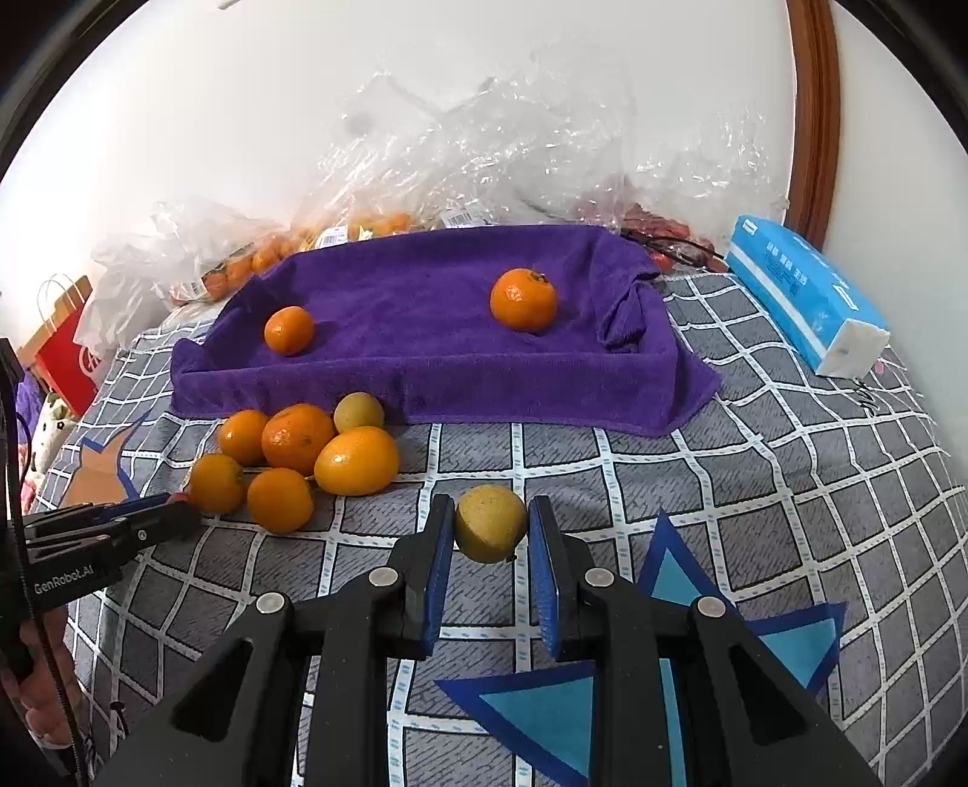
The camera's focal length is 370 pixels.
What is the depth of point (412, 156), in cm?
35.0
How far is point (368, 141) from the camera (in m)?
0.33
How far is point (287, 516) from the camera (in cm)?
14.9
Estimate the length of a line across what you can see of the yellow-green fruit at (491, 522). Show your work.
Physical size: about 2.4 cm
Opposite edges: (491, 484), (491, 563)
Size in the image = 563 - 484 = 79 px
